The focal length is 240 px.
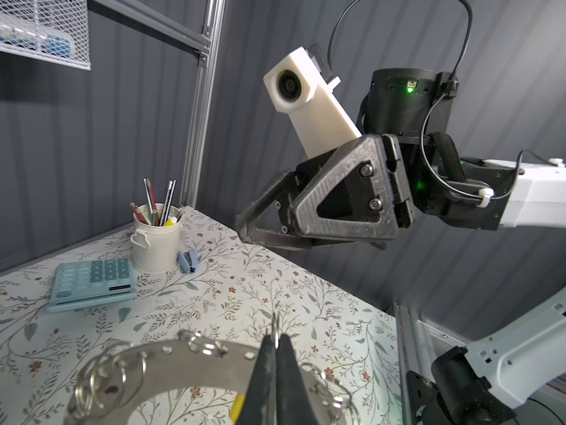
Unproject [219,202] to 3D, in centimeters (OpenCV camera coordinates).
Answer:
(-21.9, -3.3, 81.0)

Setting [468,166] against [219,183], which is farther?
[219,183]

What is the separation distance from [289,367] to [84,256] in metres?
0.591

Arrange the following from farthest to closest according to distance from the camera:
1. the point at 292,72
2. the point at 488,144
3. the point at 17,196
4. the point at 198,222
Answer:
the point at 198,222 > the point at 488,144 > the point at 17,196 > the point at 292,72

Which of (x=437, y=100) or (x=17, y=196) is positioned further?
(x=17, y=196)

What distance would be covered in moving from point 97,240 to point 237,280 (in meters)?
0.335

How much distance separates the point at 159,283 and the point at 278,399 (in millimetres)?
506

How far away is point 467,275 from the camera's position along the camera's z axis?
614 millimetres

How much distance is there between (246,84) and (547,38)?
628 millimetres

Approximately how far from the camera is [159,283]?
49.3 centimetres

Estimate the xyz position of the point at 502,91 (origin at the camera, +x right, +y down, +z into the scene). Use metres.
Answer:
(0.440, -0.228, 0.496)

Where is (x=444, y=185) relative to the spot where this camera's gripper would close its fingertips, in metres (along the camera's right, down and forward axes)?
(0.152, -0.074, 0.131)

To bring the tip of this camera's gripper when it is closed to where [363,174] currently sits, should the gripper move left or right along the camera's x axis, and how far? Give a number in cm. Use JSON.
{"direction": "right", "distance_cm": 5.6}

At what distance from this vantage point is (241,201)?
2.551 ft

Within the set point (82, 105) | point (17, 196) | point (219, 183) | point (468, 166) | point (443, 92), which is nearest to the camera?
point (443, 92)

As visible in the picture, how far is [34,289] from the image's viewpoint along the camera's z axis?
0.396 metres

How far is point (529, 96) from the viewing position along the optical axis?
19.13 inches

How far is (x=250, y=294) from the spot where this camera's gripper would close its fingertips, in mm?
478

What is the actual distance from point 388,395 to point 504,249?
415 mm

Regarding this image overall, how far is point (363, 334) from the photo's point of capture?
0.552 m

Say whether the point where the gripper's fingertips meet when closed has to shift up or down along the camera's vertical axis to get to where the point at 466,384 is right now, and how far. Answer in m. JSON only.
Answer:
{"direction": "down", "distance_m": 0.175}

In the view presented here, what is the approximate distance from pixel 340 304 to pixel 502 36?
62.0 centimetres

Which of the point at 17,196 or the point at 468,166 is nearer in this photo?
the point at 468,166

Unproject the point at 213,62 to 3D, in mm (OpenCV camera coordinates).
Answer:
(-201, -399, 672)

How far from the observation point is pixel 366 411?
40.6cm

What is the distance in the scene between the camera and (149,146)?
0.619 meters

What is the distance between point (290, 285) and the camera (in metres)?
0.617
